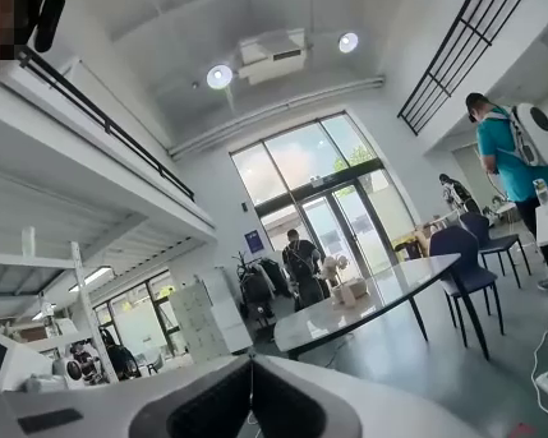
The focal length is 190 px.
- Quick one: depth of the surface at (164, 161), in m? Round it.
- Approx. 4.2 m.
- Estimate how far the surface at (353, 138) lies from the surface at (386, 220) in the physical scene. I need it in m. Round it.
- Approx. 2.6 m.
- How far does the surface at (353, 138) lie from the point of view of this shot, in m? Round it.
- Approx. 5.6 m.
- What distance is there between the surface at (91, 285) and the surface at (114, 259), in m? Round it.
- Approx. 1.7 m.
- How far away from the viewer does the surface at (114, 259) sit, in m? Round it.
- Approx. 3.2 m.
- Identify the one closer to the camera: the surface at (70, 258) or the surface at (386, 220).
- The surface at (70, 258).
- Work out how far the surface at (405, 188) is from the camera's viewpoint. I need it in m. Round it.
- Approx. 4.7 m.
